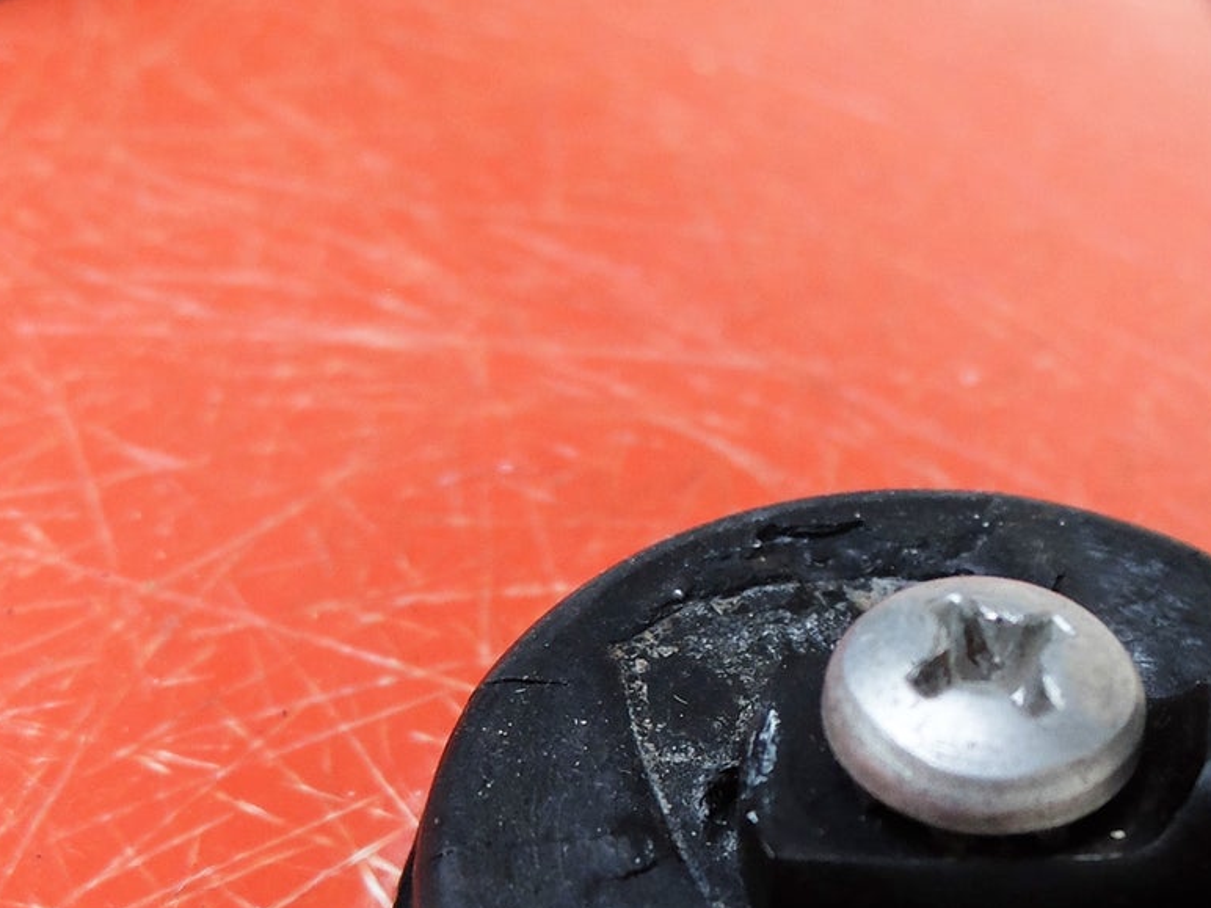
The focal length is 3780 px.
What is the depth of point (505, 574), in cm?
15.4
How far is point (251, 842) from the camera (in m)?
0.14
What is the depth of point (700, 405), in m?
0.17
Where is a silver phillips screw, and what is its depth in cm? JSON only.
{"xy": [984, 706], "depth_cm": 12.6}
